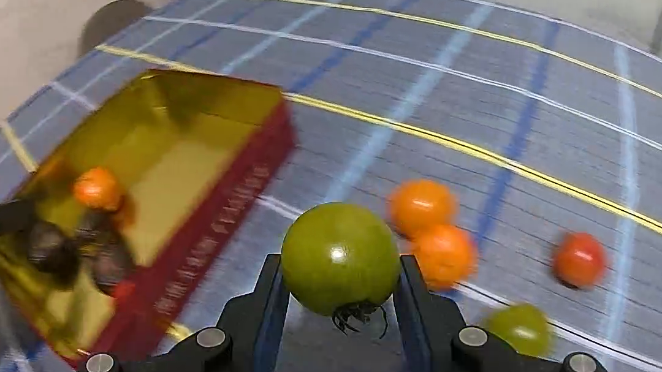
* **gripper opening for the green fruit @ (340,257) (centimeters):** 3.3
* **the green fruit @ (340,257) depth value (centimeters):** 9.8
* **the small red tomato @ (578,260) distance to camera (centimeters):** 17.8
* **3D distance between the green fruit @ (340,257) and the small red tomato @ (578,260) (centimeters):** 16.0
